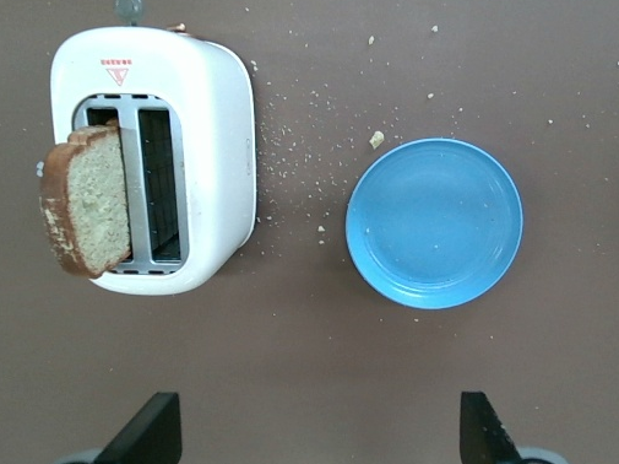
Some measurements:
How far away from the viewer does the blue plate near (x=434, y=222) sit? approximately 0.548 meters
the blue plate near (x=434, y=222) how wide approximately 0.195 meters
How far does the camera sit from the toaster near (x=178, y=91)? approximately 0.368 meters
